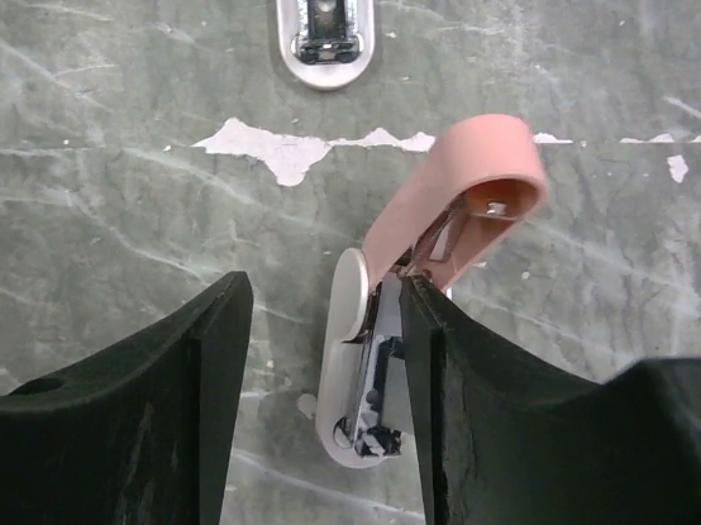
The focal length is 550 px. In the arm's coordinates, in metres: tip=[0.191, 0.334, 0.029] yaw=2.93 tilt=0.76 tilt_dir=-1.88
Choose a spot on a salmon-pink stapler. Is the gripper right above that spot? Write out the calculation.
Salmon-pink stapler: pixel (472, 192)
Spot straight below the gripper: (322, 270)
Error right in the image ≈ 0.033 m
Error up in the image ≈ 0.027 m
Image right, in the arm's axes = (cos(yaw), sin(yaw)) = (cos(2.93), sin(2.93)) = (-0.978, 0.210)
Image up, in the arm's axes = (-sin(yaw), cos(yaw)) = (-0.210, -0.978)
Move = error right * image right + error up * image up = 0.033 * (-0.978, 0.210) + 0.027 * (-0.210, -0.978) = (-0.038, -0.019) m
Target = tip + move = (0.191, 0.334) + (-0.038, -0.019) = (0.153, 0.315) m
Distance to move = sqrt((-0.038)^2 + (-0.019)^2) = 0.042 m
Lined up (within 0.02 m)? 0.042 >= 0.02, so no
